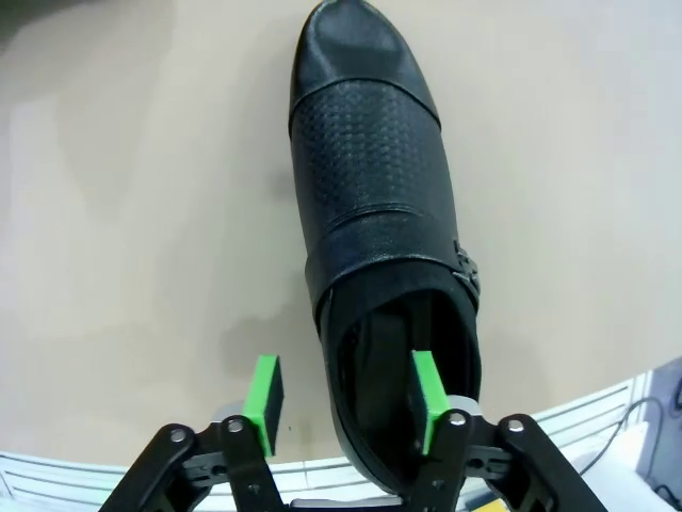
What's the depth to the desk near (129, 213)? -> 21.1 centimetres
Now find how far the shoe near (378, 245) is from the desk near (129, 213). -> 16.0 centimetres
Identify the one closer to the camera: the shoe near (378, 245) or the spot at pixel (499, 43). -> the shoe near (378, 245)
